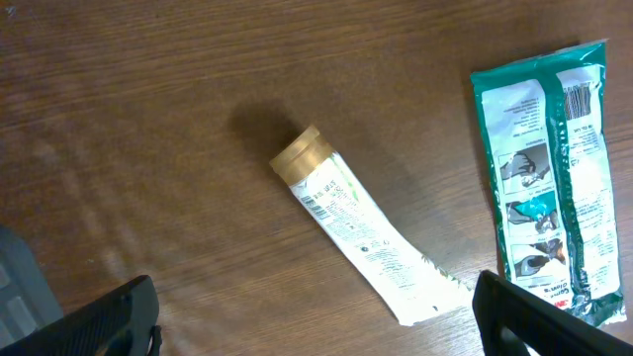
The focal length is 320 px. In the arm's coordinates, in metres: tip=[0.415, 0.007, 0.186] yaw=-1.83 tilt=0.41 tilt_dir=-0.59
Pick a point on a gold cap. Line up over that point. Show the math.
Gold cap: pixel (309, 151)
Going straight down, the gripper lands at: (286, 200)
Gap right in the picture ≈ 0.014 m
Gap up in the picture ≈ 0.044 m
Picture right, in the arm's axes = (cos(yaw), sin(yaw)) = (cos(-1.83), sin(-1.83)) = (-0.256, -0.967)
Picture up, in the arm's axes = (-sin(yaw), cos(yaw)) = (0.967, -0.256)
Move = gap right × picture right + gap up × picture up = 0.014 × (-0.256, -0.967) + 0.044 × (0.967, -0.256) = (0.039, -0.025) m
Target = tip + move = (0.415, 0.007) + (0.039, -0.025) = (0.454, -0.018) m
Length of the move = √(0.039² + (-0.025)²) = 0.046 m
Lined up to begin with (within 0.02 m)? 0.046 ≥ 0.02, so no
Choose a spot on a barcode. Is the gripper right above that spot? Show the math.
Barcode: pixel (579, 92)
Going straight down, the gripper lands at: (286, 200)
Gap right in the picture ≈ 0.281 m
Gap up in the picture ≈ 0.107 m
Picture right, in the arm's axes = (cos(yaw), sin(yaw)) = (cos(-1.83), sin(-1.83)) = (-0.256, -0.967)
Picture up, in the arm's axes = (-sin(yaw), cos(yaw)) = (0.967, -0.256)
Move = gap right × picture right + gap up × picture up = 0.281 × (-0.256, -0.967) + 0.107 × (0.967, -0.256) = (0.032, -0.299) m
Target = tip + move = (0.415, 0.007) + (0.032, -0.299) = (0.447, -0.292) m
Length of the move = √(0.032² + (-0.299)²) = 0.301 m
Lined up (within 0.02 m)? 0.301 ≥ 0.02, so no
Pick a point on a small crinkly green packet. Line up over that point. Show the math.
Small crinkly green packet: pixel (539, 94)
Going straight down, the gripper lands at: (286, 200)
Gap right in the picture ≈ 0.237 m
Gap up in the picture ≈ 0.102 m
Picture right, in the arm's axes = (cos(yaw), sin(yaw)) = (cos(-1.83), sin(-1.83)) = (-0.256, -0.967)
Picture up, in the arm's axes = (-sin(yaw), cos(yaw)) = (0.967, -0.256)
Move = gap right × picture right + gap up × picture up = 0.237 × (-0.256, -0.967) + 0.102 × (0.967, -0.256) = (0.038, -0.255) m
Target = tip + move = (0.415, 0.007) + (0.038, -0.255) = (0.453, -0.248) m
Length of the move = √(0.038² + (-0.255)²) = 0.258 m
Lined up to begin with (within 0.02 m)? 0.258 ≥ 0.02, so no
